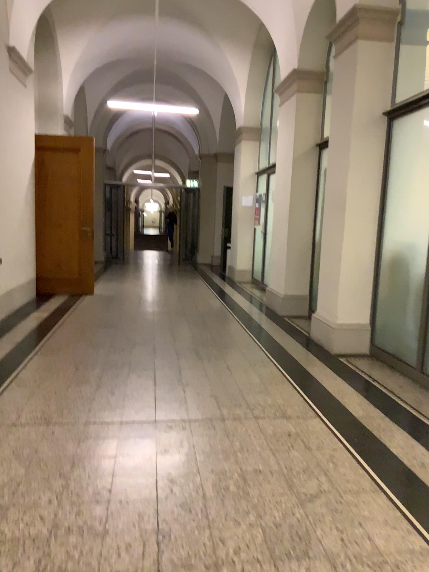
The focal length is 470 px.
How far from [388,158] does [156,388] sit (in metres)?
2.80

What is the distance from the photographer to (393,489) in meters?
2.14

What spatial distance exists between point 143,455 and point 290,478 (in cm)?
72

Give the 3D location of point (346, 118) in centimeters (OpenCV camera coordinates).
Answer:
(122, -149, 437)

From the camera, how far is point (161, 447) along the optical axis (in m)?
2.44

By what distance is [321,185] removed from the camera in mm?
4828

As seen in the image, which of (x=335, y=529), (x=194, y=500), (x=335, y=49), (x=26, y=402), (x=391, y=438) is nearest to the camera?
(x=335, y=529)

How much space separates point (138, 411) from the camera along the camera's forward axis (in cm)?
288

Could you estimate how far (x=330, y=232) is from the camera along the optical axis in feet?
15.2

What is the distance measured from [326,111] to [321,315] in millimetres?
2012

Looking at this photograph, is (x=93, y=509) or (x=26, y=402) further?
(x=26, y=402)

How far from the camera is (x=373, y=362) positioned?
411 centimetres

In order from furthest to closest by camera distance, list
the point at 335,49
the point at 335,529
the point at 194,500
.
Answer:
1. the point at 335,49
2. the point at 194,500
3. the point at 335,529

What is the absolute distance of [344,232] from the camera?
4.43 meters

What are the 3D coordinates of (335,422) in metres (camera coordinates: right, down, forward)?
(0.73, 0.86, 2.85)

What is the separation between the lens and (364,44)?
13.7 ft

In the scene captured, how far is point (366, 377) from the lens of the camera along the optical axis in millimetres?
3721

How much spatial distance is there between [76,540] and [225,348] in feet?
9.01

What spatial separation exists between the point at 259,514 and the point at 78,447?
1.00m

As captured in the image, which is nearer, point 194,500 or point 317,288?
point 194,500

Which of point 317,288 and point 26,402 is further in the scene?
point 317,288

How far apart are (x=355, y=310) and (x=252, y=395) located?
1.70 m

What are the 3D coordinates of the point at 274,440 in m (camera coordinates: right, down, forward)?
(0.33, 0.87, 2.58)
